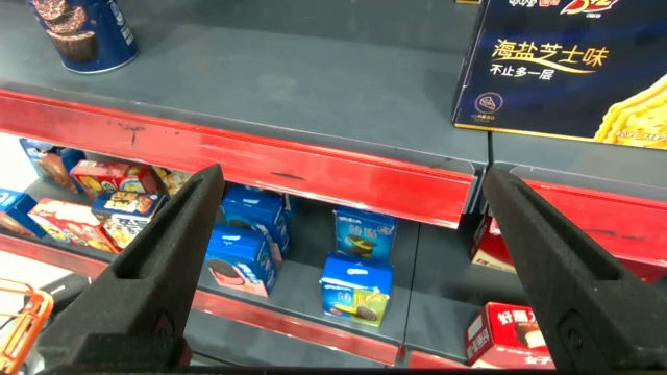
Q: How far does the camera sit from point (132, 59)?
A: 0.323 metres
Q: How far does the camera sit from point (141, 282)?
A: 0.074 metres
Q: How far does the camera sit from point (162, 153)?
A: 0.280 metres
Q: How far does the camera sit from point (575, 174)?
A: 0.207 metres
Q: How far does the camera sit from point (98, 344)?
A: 0.060 metres
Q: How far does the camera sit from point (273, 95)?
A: 0.279 metres
